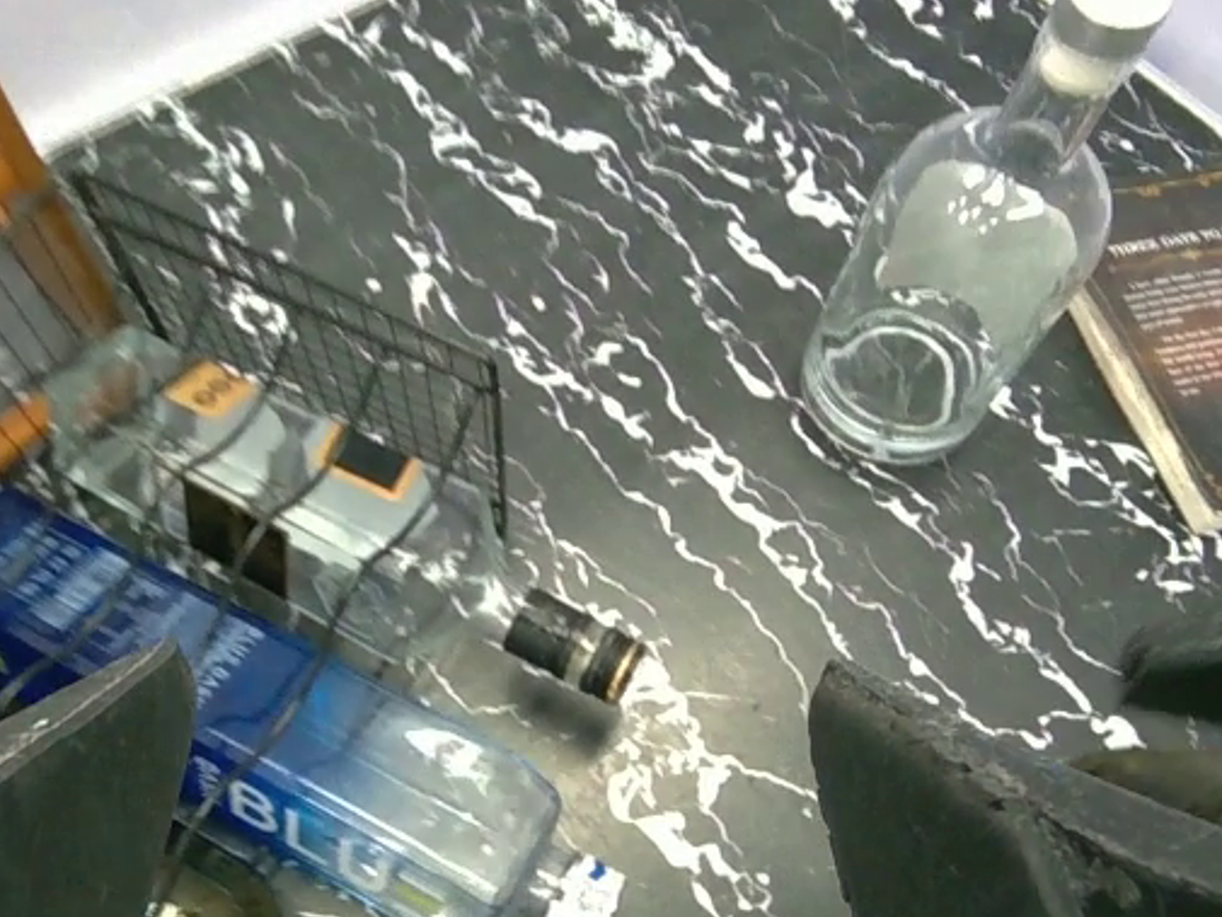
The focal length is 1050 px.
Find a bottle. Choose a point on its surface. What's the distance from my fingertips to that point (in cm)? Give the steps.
Where the fingertips would meet: at (491, 672), depth ≈ 14.9 cm
Bottle: at (978, 240), depth ≈ 40.6 cm
Ahead = object depth - fingertip depth = 40.6 - 14.9 = 25.7 cm
Right of the fingertips ≈ 18.6 cm
Down from the fingertips ≈ -13.7 cm
Straight-line distance = √(ahead² + right² + down²) = √(25.7² + 18.6² + (-13.7)²) = 34.6 cm
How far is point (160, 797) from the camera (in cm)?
13.8
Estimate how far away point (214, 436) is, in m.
0.444
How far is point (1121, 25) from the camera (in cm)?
32.6
